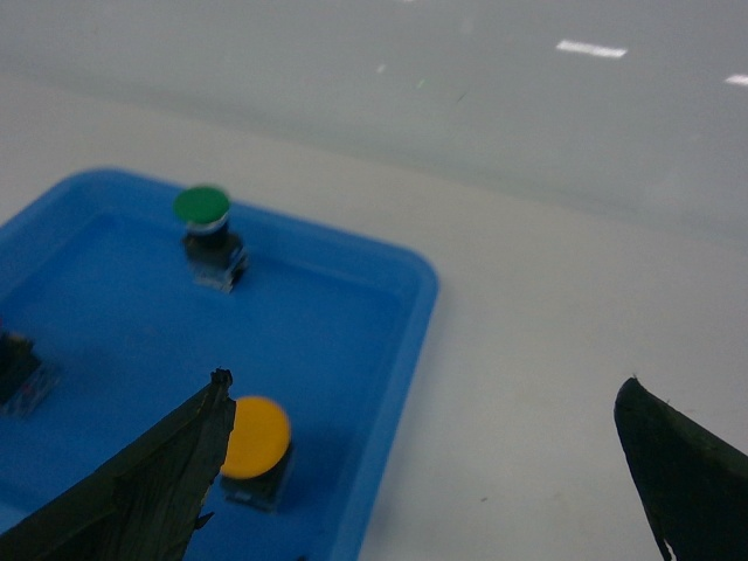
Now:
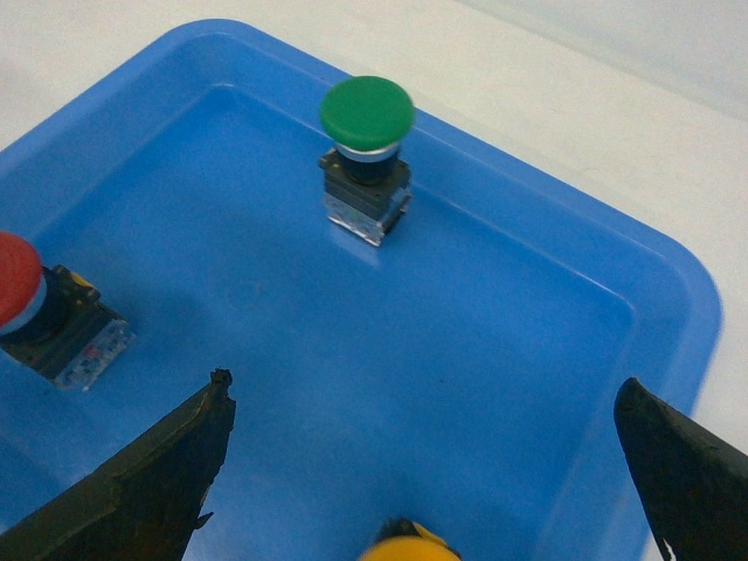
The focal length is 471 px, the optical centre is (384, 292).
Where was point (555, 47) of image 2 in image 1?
[340, 156]
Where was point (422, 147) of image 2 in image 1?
[251, 226]
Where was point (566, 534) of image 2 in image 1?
[367, 424]
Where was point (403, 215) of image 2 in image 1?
[246, 270]
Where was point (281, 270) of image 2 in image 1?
[165, 319]
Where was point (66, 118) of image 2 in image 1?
out of view
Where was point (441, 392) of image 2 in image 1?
[285, 369]
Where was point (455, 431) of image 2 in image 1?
[296, 390]
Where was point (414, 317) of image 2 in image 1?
[262, 329]
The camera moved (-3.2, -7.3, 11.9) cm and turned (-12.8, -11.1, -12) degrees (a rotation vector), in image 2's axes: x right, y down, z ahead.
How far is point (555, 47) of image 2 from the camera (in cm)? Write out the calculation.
Same point in image 1: (340, 156)
Lens distortion: small
Corrected for the turn = (340, 156) rotated by (12.8, 11.1, 12) degrees = (476, 34)
Shift in x = 476 - 555 = -79 px
Pixels from centre = 476 - 384 = 92 px
Depth = (focal length * move right - pixels from centre * move ahead) / shift = (471 * (-3.2) - 92 * 11.9) / (-79) = (-1507.2 - 1094.8) / (-79) = -2602 / (-79) = 32.9 cm
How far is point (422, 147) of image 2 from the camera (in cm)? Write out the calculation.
Same point in image 1: (251, 226)
Lens distortion: small
Corrected for the turn = (251, 226) rotated by (12.8, 11.1, 12) degrees = (368, 100)
Shift in x = 368 - 422 = -54 px
Pixels from centre = 368 - 384 = -16 px
Depth = (focal length * move right - pixels from centre * move ahead) / shift = (471 * (-3.2) - (-16) * 11.9) / (-54) = (-1507.2 - (-190.4)) / (-54) = -1316.8 / (-54) = 24.4 cm
